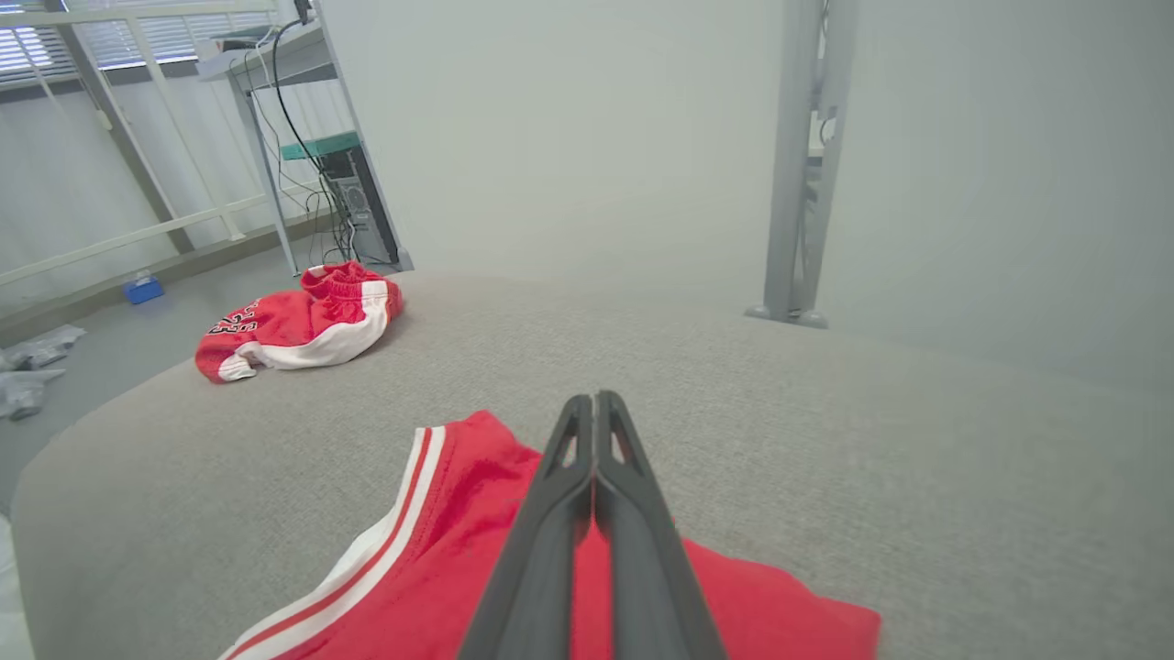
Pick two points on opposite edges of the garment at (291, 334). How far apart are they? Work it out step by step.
Real span ≈ 17.8 cm
Edge pixels: (212, 380), (388, 280)
Span in pixels = √((388 - 212)² + (380 - 280)²) = 202 px
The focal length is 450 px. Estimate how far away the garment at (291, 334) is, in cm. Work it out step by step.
Distance = focal length · real span / span in pixels = 450 · 17.8 / 202 = 39.7 cm
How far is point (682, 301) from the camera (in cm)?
74.1
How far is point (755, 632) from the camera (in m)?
0.151
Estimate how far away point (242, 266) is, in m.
2.146
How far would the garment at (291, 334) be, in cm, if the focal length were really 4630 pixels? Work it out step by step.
Distance = focal length · real span / span in pixels = 4630 · 17.8 / 202 = 408.0 cm
